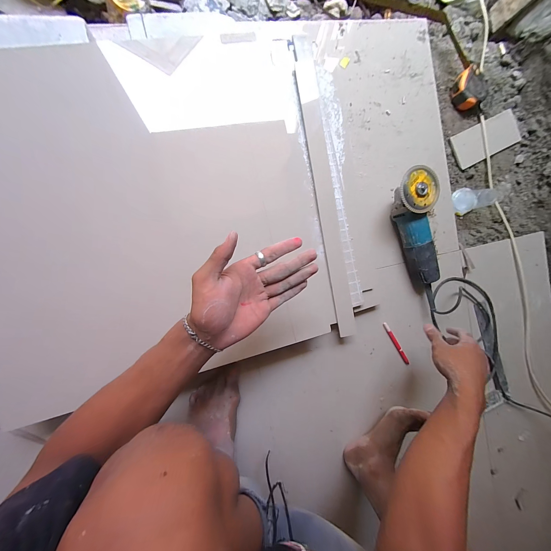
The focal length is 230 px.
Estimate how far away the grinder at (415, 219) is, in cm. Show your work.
Edge pixels: (415, 165), (415, 286)
True span across the view: about 29.1 cm
Span in the image = 286 - 165 = 121 px
Distance from the camera = focal length * true span / span in the image = 230 * 29.1 / 121 = 55.3 cm
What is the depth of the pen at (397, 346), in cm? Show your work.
Edge pixels: (384, 322), (408, 365)
True span across the view: about 12.8 cm
Span in the image = sqrt((408 - 384)^2 + (365 - 322)^2) = 49 px
Distance from the camera = focal length * true span / span in the image = 230 * 12.8 / 49 = 60.1 cm
